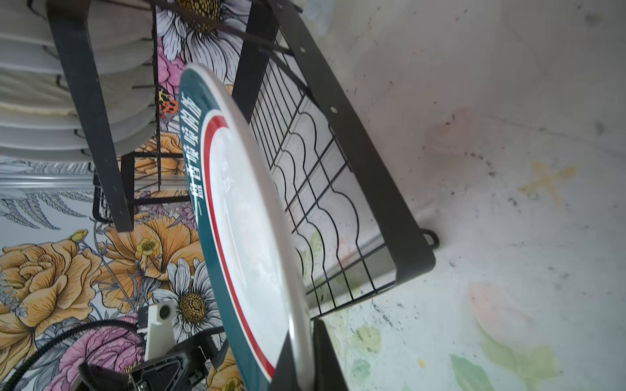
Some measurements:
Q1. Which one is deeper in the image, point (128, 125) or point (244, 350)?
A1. point (128, 125)

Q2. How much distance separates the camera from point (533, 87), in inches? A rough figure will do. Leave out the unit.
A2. 5

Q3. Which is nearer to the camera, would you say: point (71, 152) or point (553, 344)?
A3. point (553, 344)

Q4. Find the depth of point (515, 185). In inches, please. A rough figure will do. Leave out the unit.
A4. 6

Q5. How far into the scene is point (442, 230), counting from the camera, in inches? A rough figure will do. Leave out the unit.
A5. 7

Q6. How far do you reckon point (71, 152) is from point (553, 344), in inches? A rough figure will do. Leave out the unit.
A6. 16

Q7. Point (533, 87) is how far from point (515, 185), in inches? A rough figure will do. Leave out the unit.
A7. 2

